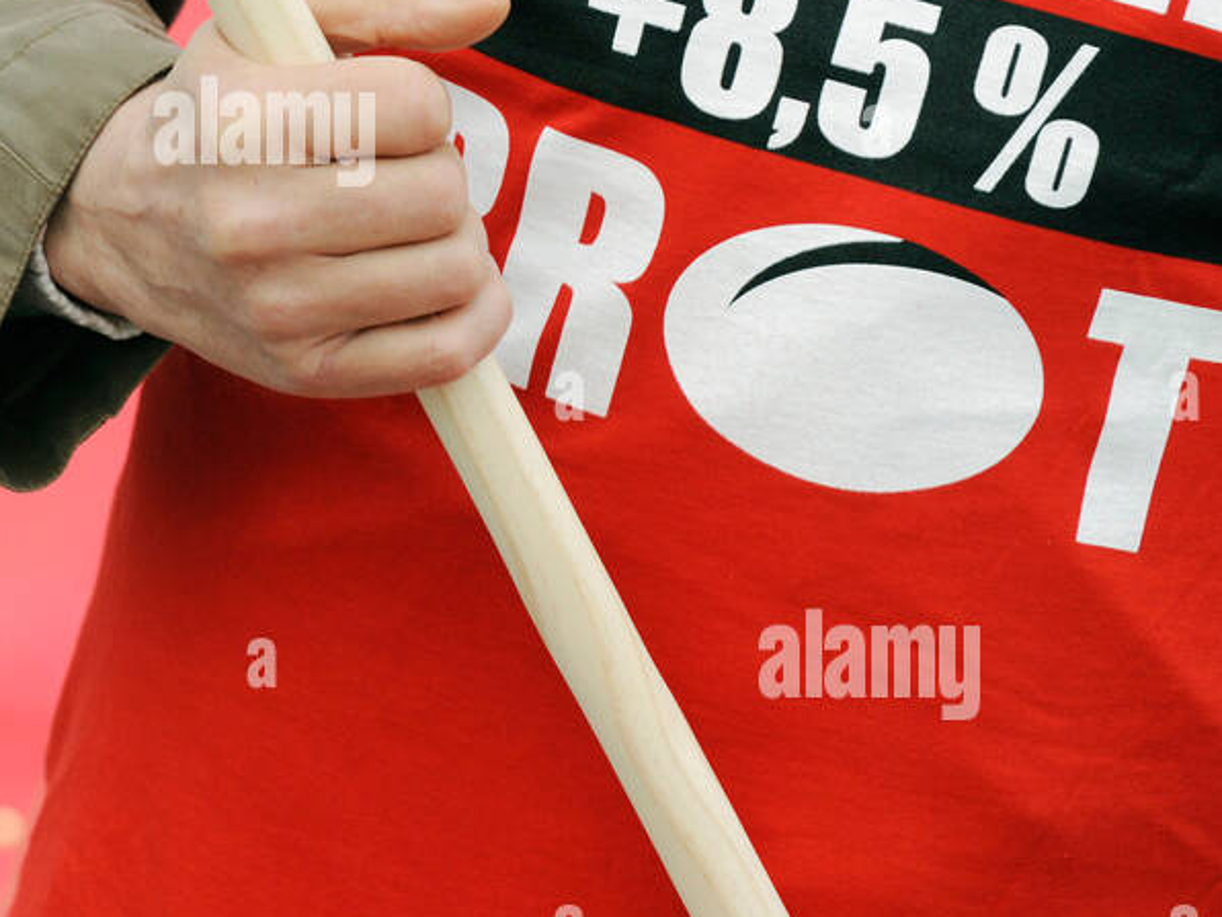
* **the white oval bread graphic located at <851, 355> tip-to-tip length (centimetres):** 11
